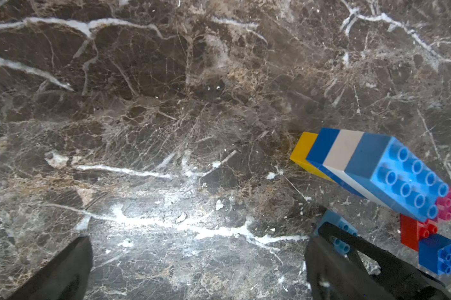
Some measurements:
Horizontal and vertical move so the jaws point at the blue block at x=438, y=253? (Unit: centimetres) Round it.
Answer:
Right: 28 centimeters / down: 15 centimeters.
What's the remaining forward stroke to the blue block at x=438, y=253? (Unit: centimetres) Round it.
Answer:
Approx. 10 centimeters.
